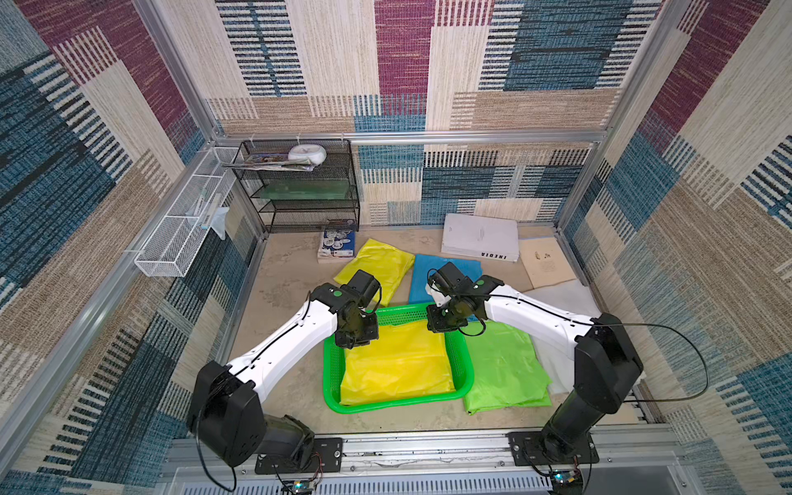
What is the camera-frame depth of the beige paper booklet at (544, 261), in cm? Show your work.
Opposite edges: (535, 238), (554, 284)
True span ≈ 18.7 cm
Span in pixels = sqrt((554 - 535)^2 + (284 - 238)^2) = 50 px
Focal length ≈ 310 px
Distance = focal length * true span / span in pixels = 310 * 18.7 / 50 = 115.9 cm
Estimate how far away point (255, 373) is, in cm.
43.9
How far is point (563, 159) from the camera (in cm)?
105.6
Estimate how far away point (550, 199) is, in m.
1.190
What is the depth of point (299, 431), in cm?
63.0
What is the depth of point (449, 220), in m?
1.212
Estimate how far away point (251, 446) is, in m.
0.443
